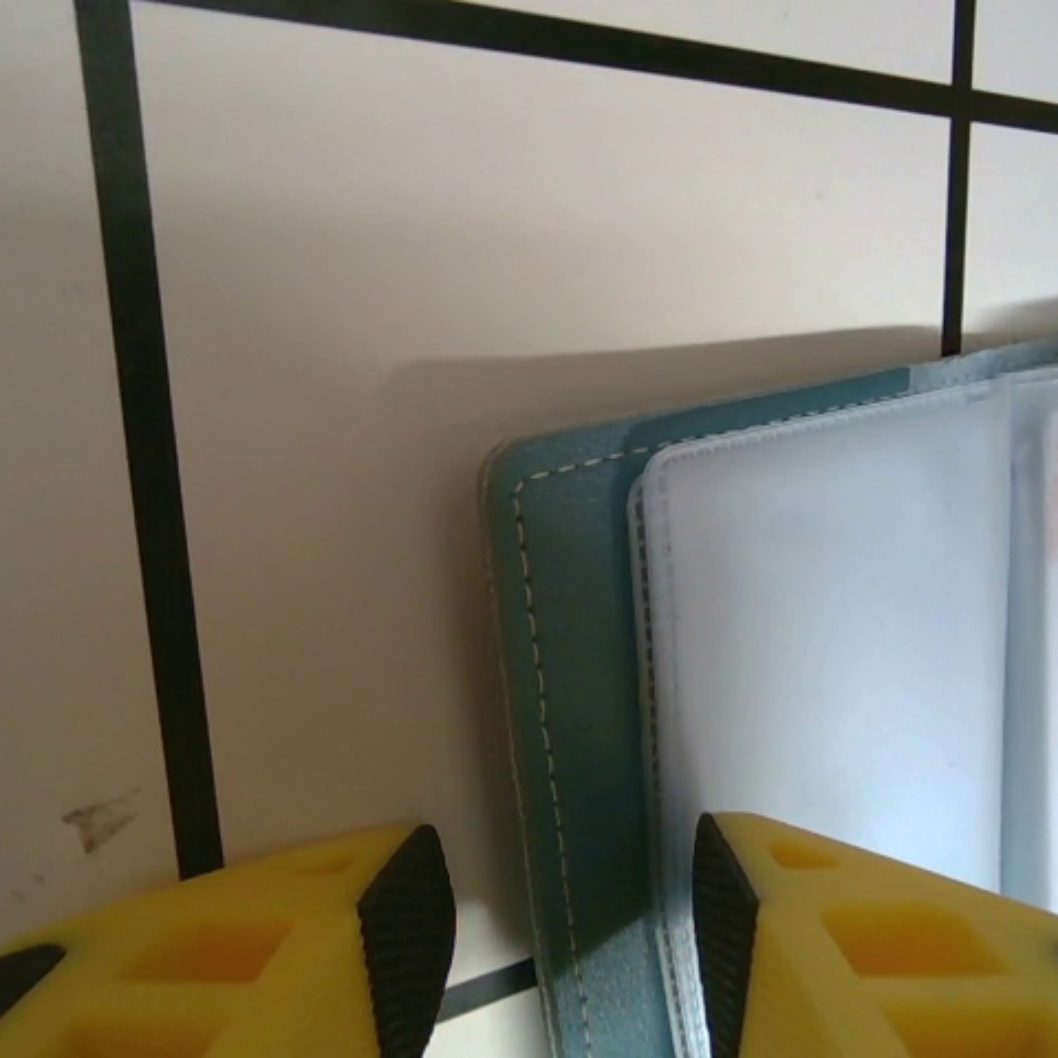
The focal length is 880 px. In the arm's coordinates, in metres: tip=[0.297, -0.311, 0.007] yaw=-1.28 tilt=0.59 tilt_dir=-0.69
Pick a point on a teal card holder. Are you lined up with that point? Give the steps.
Teal card holder: at (583, 662)
Where the gripper would land: (558, 851)
Error right in the picture ≈ 0.001 m
Error up in the picture ≈ 0.022 m
Picture right, in the arm's axes = (cos(yaw), sin(yaw)) = (cos(-1.28), sin(-1.28)) = (0.287, -0.958)
Picture up, in the arm's axes = (-sin(yaw), cos(yaw)) = (0.958, 0.287)
Move = error right * picture right + error up * picture up = 0.001 * (0.287, -0.958) + 0.022 * (0.958, 0.287) = (0.021, 0.005) m
Goal = tip + move = (0.297, -0.311) + (0.021, 0.005) = (0.318, -0.306) m
Distance to move = sqrt(0.021^2 + 0.005^2) = 0.022 m
Lined up (within 0.02 m)? 0.022 >= 0.02, so no
